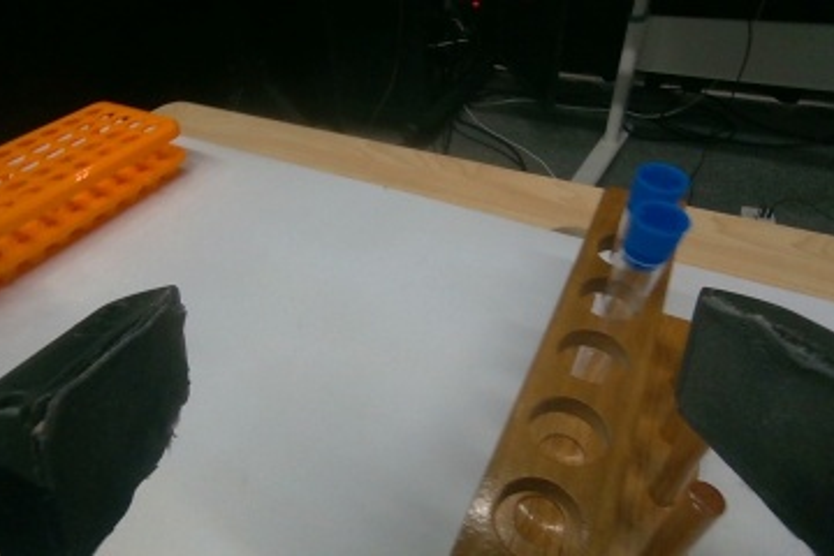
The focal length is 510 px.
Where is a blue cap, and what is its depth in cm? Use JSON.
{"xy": [656, 218], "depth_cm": 15.8}
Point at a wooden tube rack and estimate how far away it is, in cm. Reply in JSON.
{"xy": [594, 492], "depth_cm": 13.4}
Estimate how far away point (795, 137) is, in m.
1.55
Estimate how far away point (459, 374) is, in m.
0.27
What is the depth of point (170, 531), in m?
0.22
